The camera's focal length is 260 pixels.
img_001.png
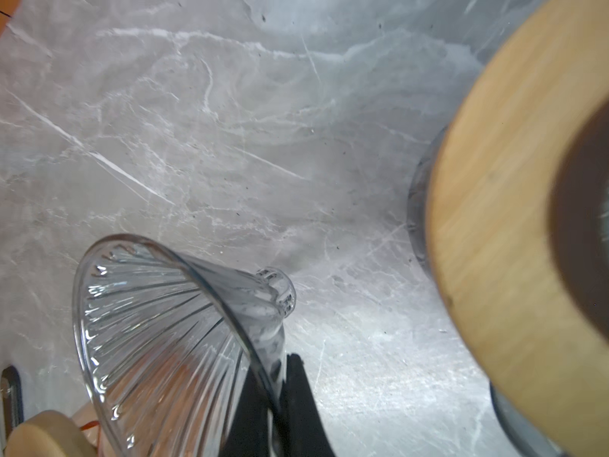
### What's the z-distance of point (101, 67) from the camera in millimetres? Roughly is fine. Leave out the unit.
246

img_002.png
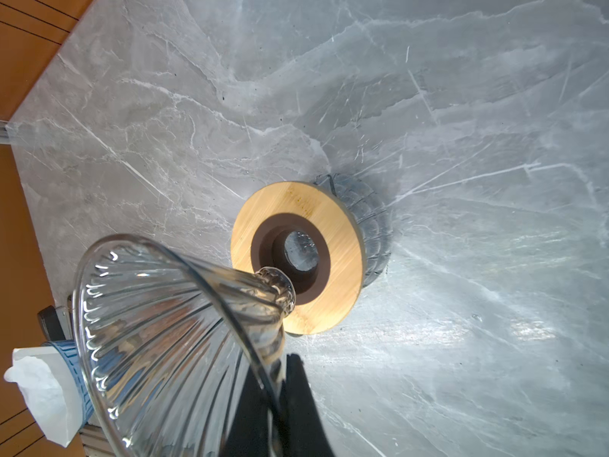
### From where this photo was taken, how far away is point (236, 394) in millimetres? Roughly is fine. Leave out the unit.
130

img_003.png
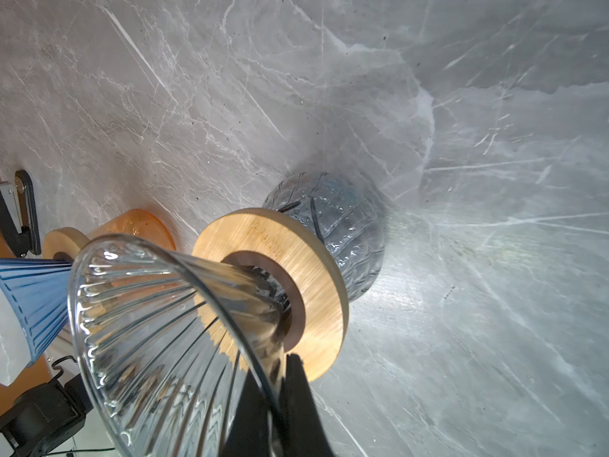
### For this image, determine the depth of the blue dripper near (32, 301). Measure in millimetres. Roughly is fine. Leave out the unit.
184

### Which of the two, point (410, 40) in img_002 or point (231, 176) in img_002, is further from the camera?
point (231, 176) in img_002

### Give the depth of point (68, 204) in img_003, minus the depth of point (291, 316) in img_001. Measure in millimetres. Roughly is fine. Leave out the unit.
189

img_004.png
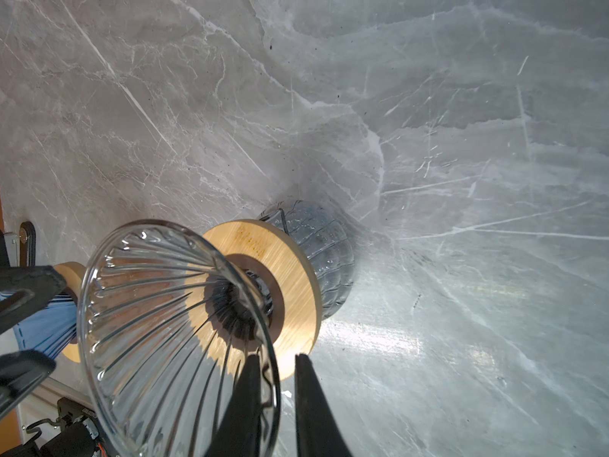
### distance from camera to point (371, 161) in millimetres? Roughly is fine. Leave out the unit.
229

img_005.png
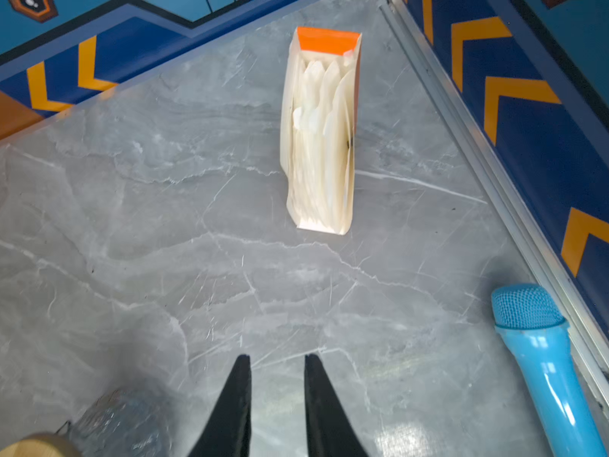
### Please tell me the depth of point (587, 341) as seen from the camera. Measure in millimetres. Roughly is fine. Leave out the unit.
293

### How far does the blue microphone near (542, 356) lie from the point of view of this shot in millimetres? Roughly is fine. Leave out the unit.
232

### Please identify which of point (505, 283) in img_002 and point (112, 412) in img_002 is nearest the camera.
point (112, 412) in img_002

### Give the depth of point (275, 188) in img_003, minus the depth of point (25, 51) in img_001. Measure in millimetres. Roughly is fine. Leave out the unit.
-54

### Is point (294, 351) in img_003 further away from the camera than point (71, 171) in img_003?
No.

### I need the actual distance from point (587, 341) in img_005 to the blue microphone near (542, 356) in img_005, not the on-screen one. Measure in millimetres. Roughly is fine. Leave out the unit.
113

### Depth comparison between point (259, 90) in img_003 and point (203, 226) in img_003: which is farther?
point (203, 226) in img_003

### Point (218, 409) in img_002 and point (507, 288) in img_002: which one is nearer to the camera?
point (218, 409) in img_002

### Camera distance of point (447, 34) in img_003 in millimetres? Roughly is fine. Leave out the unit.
168

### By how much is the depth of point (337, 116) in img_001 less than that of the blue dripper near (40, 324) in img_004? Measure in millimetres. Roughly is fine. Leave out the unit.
34

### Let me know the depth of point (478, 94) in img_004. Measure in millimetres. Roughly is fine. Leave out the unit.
199

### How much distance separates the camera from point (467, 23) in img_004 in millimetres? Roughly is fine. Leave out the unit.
196

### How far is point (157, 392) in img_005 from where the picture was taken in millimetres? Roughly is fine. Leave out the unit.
281

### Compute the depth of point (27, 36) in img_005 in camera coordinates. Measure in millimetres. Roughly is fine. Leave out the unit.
288

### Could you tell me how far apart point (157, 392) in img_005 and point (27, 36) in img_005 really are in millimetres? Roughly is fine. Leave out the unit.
442

